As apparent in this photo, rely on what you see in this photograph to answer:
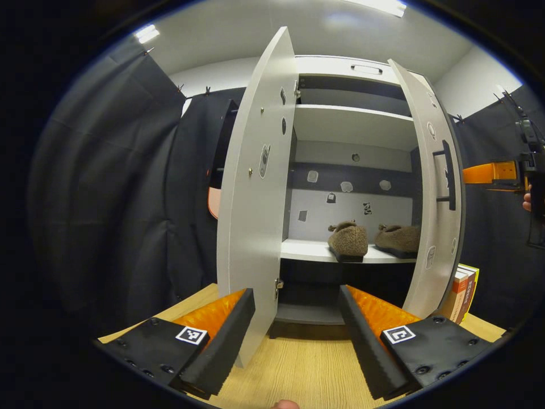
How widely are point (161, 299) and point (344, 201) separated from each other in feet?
3.874

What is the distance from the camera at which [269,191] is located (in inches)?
12.88

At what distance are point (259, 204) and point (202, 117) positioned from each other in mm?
1179

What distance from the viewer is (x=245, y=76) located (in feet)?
3.613

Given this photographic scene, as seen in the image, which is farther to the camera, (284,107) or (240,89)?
(240,89)

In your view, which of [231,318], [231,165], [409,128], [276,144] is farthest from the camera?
[409,128]

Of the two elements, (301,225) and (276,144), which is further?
(301,225)

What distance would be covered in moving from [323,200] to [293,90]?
19.66 inches

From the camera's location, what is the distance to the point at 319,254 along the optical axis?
0.466m

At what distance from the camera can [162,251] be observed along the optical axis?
86.0 centimetres

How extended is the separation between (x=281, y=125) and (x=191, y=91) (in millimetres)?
1331

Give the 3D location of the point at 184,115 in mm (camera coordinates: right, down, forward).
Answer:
(-657, -723, 1055)

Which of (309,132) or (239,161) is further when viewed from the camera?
(309,132)

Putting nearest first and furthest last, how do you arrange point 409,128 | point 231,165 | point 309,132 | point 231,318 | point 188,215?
1. point 231,318
2. point 231,165
3. point 409,128
4. point 309,132
5. point 188,215

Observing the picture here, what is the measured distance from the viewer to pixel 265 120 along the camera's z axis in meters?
0.263

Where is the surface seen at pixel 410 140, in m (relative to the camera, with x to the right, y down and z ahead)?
(0.553, -0.308, 0.544)

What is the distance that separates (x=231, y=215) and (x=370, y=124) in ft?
2.041

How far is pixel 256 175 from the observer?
25.5 centimetres

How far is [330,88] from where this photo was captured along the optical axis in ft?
1.869

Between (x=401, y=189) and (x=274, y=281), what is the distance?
0.675 meters

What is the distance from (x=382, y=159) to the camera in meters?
0.678

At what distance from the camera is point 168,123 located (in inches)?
36.33

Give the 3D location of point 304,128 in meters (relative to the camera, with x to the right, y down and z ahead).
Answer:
(0.121, -0.353, 0.670)
